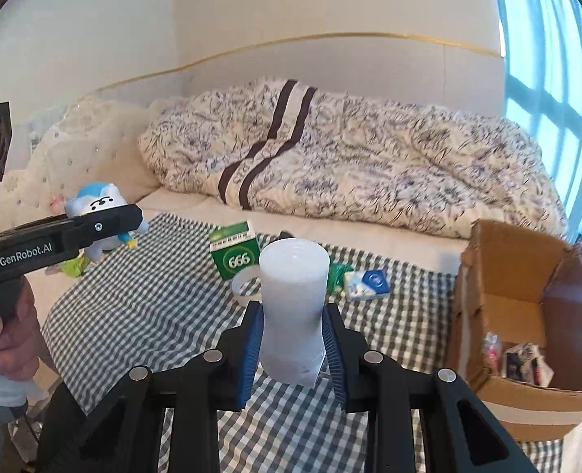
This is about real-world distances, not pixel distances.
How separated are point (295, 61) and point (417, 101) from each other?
68.0 cm

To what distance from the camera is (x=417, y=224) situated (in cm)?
52.8

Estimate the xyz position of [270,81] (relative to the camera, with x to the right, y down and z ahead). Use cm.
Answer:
(-8.9, -66.5, 92.7)

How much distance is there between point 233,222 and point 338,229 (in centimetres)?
29.1

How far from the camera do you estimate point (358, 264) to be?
479 mm

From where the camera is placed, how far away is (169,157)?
89.2 cm

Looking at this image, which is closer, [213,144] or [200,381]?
[200,381]

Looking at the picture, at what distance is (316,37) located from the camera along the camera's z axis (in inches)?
39.73

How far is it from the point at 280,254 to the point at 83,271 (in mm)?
740

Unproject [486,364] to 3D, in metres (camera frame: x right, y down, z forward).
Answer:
(0.166, 0.106, 0.142)

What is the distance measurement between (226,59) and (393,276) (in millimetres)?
1595

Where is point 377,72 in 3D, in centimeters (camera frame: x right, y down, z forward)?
(42.6, -81.9, 99.5)

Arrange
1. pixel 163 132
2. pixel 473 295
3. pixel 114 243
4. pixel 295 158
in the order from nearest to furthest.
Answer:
pixel 114 243 → pixel 473 295 → pixel 295 158 → pixel 163 132

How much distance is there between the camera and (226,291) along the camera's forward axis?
460 mm

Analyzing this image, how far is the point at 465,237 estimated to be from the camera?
18.94 inches

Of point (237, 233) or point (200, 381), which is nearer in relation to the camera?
point (200, 381)

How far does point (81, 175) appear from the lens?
3.063 feet

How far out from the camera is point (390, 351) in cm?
31.8

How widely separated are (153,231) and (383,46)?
1.27 metres

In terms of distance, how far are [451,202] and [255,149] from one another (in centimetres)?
66.2

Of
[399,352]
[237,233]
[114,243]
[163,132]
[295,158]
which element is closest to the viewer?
[114,243]

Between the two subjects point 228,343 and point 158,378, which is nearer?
point 158,378

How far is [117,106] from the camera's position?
3.562ft
